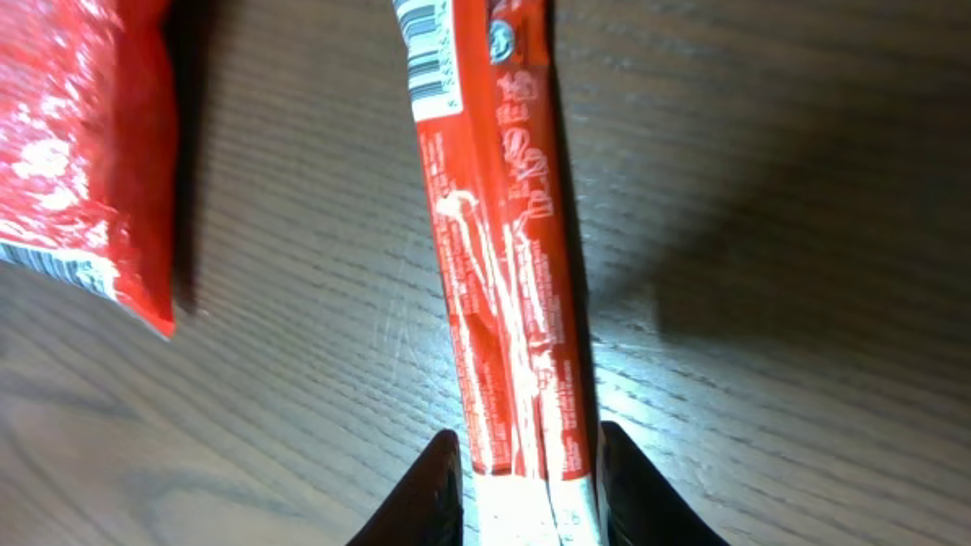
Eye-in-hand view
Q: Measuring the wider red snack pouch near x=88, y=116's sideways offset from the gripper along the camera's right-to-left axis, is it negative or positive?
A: Positive
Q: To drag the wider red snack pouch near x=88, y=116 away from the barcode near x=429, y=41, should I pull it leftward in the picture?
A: Yes
